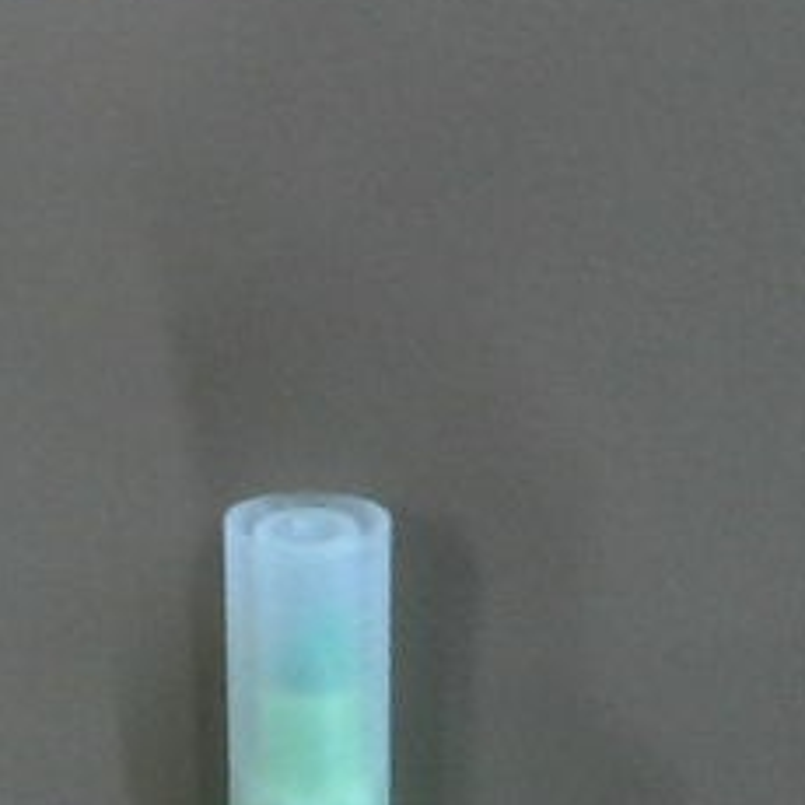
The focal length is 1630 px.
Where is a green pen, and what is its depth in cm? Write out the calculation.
Pixel: (306, 558)
Edges: (229, 780), (386, 780)
Size in the image = 386 − 229 = 157 px
Actual size ≈ 1.5 cm
Distance = focal length × actual size / size in the image = 1630 × 1.5 / 157 = 15.6 cm
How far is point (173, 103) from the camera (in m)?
0.154
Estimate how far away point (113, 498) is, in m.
0.161
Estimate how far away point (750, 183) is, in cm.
15.7
